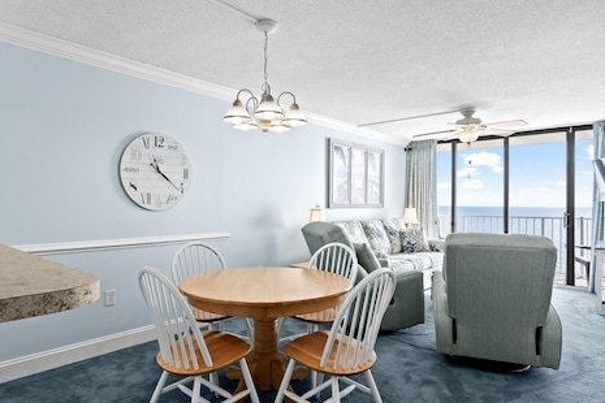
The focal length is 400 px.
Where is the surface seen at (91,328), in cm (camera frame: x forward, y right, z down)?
(300, -162, 97)

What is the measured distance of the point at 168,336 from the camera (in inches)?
74.0

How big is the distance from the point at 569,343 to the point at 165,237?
3609 mm

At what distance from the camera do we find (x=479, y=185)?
7671 mm

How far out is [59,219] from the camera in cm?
283

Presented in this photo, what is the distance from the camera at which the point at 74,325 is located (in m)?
2.89

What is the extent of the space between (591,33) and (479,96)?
1563 mm

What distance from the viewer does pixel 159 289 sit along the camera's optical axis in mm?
1934

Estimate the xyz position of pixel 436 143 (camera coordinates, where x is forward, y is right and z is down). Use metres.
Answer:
(6.92, 2.30, -0.99)

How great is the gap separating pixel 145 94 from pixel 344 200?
3.17 m

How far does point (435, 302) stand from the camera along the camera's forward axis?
3.09 metres

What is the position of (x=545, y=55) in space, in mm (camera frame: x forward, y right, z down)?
(3081, 1841, -1110)

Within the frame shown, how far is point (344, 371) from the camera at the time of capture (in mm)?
1877

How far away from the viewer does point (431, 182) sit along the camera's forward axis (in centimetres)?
684

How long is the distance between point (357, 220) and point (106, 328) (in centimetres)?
363

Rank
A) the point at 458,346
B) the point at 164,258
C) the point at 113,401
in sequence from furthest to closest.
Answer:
1. the point at 164,258
2. the point at 458,346
3. the point at 113,401

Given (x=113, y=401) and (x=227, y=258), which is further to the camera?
(x=227, y=258)

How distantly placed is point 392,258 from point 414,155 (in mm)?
2561

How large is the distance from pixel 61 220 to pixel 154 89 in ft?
4.35

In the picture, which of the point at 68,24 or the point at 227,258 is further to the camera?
the point at 227,258

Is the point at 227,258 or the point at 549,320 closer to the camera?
the point at 549,320

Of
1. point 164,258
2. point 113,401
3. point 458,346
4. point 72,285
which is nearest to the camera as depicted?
point 72,285

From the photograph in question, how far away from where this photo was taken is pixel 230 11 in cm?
236
